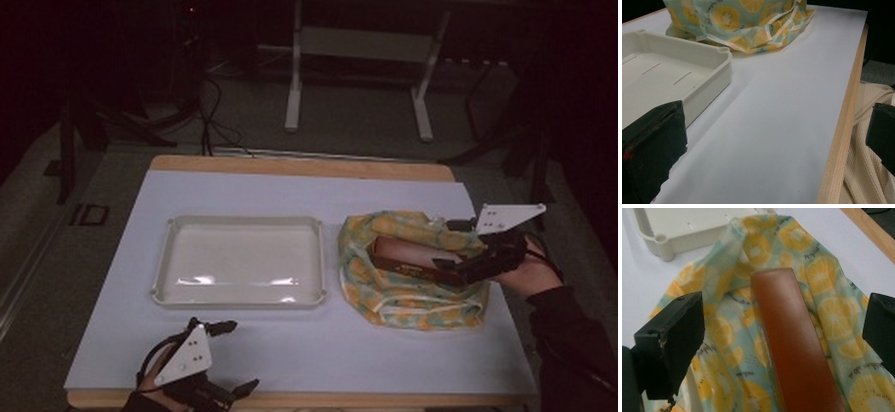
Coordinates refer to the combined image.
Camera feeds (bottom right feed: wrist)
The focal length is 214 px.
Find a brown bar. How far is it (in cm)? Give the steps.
Location: (790, 339)
Endpoints: (770, 353), (817, 336)
Size in pixels = sqrt((817 - 770)**2 + (353 - 336)**2) = 50 px
Actual size ~ 4.8 cm
Distance = focal length * actual size / size in pixels = 214 * 4.8 / 50 = 20.5 cm
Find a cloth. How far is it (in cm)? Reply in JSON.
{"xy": [834, 314], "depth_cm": 22.0}
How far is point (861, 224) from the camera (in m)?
0.441
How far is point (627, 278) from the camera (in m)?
0.272
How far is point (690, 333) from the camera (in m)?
0.081
